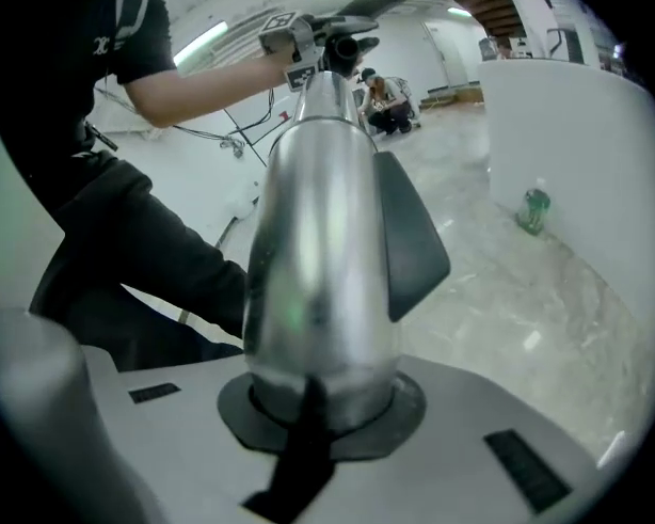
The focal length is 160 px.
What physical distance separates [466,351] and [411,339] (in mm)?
168

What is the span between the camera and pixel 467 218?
584 mm

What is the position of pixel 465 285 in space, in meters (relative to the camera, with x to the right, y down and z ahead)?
(0.464, 0.080, 0.444)

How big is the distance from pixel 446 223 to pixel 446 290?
1.142 ft

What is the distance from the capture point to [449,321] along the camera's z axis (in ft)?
1.342

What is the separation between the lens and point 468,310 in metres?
0.395

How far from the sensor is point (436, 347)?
0.387m

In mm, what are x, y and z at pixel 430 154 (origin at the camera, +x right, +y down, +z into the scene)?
(910, -951, 1125)

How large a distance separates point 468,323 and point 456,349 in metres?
0.088

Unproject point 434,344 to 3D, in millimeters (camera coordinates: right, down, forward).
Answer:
(315, 243, 396)

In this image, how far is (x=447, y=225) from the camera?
0.624 meters

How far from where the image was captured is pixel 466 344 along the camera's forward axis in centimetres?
34.4

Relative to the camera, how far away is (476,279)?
432 mm

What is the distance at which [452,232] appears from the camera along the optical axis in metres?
0.590

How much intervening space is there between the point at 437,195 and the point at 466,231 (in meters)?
0.328

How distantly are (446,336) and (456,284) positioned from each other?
18.5cm

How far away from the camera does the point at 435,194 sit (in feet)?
2.571
